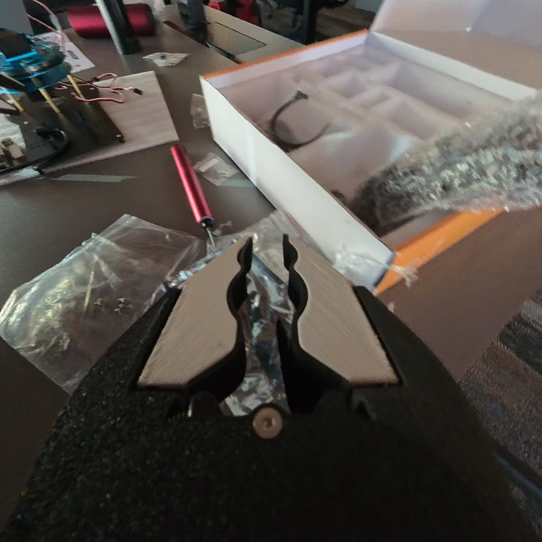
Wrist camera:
What depth would a depth sensor at the camera report for the spot at pixel (113, 63) in centimetres?
Answer:
approximately 56.7 centimetres
Need depth of the spot at pixel (273, 94) from the camera. [centimetres]
Answer:
approximately 36.3 centimetres
the spot at pixel (295, 10) vs the spot at pixel (136, 230), which is further away
Answer:
the spot at pixel (295, 10)
Say the depth of the spot at pixel (243, 210). [centimetres]
Answer:
approximately 30.9 centimetres
camera to the spot at pixel (225, 383) distance pls
[centimetres]
Answer:
approximately 7.3 centimetres
If you measured straight from the spot at pixel (225, 383) to the spot at pixel (497, 22) with a ruler, what would you get in centimetres?
Answer:
approximately 77.0 centimetres
